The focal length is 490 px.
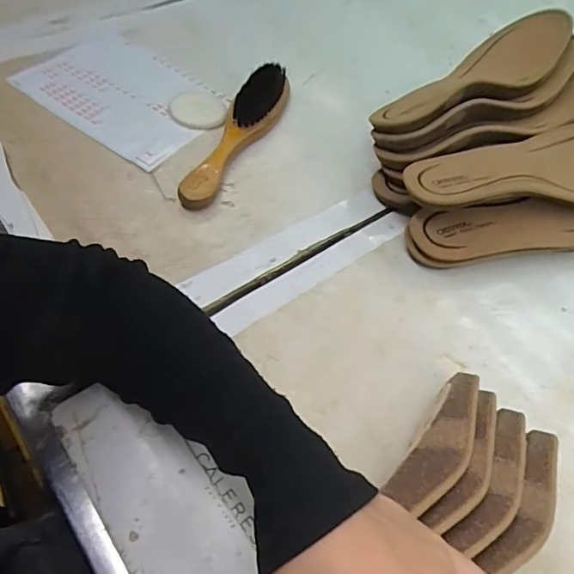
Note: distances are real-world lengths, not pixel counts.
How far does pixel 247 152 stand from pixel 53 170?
0.622ft

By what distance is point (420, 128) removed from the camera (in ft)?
1.521

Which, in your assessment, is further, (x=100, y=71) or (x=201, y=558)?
(x=100, y=71)

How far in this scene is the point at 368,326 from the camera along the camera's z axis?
41.5 centimetres

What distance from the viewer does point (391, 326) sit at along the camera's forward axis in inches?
16.41

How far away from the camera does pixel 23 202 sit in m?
0.450

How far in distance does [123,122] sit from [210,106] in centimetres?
9.5

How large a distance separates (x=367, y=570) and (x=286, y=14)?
66.6 centimetres

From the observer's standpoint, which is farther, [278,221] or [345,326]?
[278,221]

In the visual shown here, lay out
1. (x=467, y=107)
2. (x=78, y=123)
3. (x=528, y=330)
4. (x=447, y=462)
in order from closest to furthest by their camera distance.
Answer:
(x=447, y=462) → (x=528, y=330) → (x=467, y=107) → (x=78, y=123)

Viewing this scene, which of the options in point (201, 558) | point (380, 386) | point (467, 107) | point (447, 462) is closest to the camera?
point (447, 462)

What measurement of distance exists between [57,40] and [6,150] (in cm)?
18.2

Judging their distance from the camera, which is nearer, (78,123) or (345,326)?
(345,326)

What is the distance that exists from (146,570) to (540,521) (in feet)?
0.771

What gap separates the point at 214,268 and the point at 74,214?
144mm

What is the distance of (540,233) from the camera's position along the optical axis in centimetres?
45.0

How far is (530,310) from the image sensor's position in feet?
1.426

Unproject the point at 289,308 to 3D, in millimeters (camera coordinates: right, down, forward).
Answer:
(2, 19, 418)

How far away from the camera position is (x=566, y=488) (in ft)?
1.168

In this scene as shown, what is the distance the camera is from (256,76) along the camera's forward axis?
55.1 centimetres

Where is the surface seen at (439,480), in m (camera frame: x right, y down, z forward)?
(0.086, 0.109, 0.278)

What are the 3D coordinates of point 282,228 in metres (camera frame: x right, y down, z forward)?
(-0.004, -0.054, 0.462)

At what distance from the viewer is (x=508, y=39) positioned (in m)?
0.525
